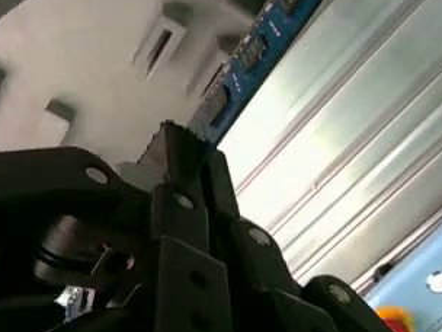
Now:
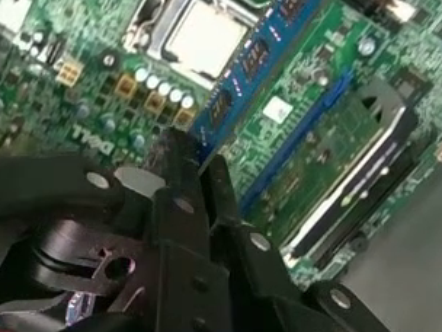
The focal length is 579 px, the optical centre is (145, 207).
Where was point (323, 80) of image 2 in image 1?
out of view
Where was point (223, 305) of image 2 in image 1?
on the gripper
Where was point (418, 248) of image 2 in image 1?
out of view
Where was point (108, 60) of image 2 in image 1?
out of view
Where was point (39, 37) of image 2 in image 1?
out of view
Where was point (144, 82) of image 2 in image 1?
out of view
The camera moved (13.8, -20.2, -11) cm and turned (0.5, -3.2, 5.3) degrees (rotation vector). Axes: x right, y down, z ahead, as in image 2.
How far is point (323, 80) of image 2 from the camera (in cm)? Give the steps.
Same point in image 1: out of view, so can't triangulate
Depth ≈ 31.3 cm
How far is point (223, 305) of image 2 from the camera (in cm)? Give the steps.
Same point in image 1: it moves with the camera, so can't triangulate
Depth ≈ 9.4 cm
